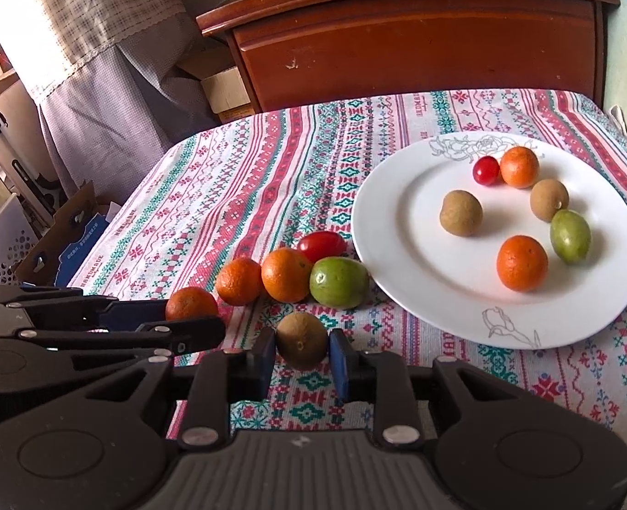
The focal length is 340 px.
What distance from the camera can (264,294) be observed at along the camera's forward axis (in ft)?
0.708

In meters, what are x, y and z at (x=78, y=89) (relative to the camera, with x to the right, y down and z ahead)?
(-0.410, -0.293, 0.443)

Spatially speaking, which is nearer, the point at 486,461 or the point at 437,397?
the point at 486,461

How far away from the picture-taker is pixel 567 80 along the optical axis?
274 mm

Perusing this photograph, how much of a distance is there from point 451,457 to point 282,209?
23.8cm

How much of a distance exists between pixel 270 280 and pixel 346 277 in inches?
1.74

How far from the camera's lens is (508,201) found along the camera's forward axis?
0.691 ft

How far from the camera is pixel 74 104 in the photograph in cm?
46.0

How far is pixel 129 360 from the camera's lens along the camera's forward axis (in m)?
0.108

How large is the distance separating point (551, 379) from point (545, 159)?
0.182 m

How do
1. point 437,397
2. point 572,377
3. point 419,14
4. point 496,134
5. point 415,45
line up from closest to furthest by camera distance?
point 437,397
point 572,377
point 496,134
point 419,14
point 415,45

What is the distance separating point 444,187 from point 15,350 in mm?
271

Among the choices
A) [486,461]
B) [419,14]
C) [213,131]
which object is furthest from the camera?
[213,131]

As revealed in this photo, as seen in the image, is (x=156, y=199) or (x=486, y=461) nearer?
(x=486, y=461)

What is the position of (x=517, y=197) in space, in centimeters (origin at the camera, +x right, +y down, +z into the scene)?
(14.7, -4.1, 21.2)

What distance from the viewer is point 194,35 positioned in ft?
1.810

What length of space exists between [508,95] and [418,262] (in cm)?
26.0

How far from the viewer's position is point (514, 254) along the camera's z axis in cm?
15.4

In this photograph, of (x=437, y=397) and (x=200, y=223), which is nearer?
(x=437, y=397)

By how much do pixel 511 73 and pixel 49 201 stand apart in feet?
3.057

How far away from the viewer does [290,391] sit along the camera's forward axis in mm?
163

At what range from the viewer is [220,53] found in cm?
65.9

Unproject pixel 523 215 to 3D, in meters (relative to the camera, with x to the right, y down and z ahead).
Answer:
(0.142, -0.027, 0.199)
